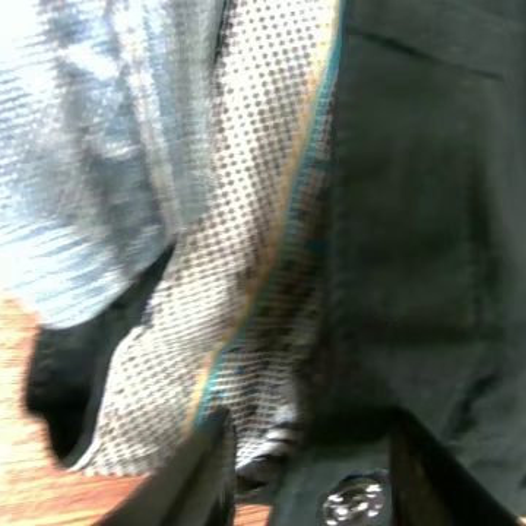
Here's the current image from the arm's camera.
Prompt: Please report the left/right offset of the black fabric @ (x=67, y=371) from the gripper. A rough figure will do.
Response: left 0.05 meters

Prompt: Need the vertical delta between the gripper's pointing axis and the black fabric @ (x=67, y=371) in tool coordinates. A rough figure will do.
Response: up 0.01 meters

